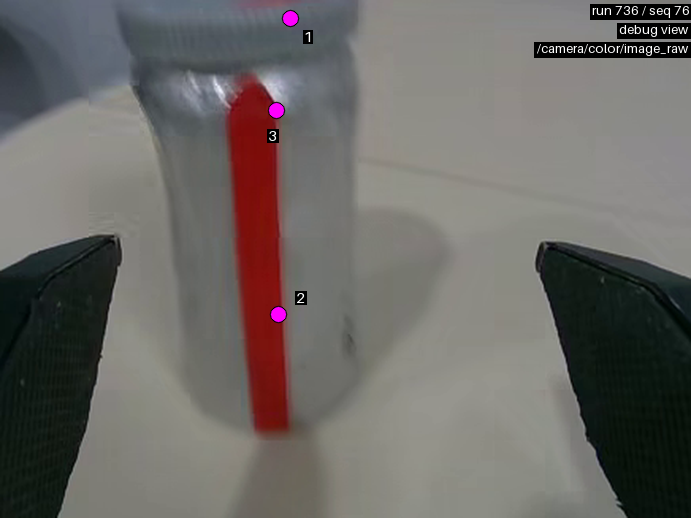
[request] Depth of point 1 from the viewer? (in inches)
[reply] Around 4.7 in.
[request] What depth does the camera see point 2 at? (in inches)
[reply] Close to 6.0 in.
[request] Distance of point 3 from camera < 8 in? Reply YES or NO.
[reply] YES
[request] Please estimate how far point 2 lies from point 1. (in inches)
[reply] 2.7 in
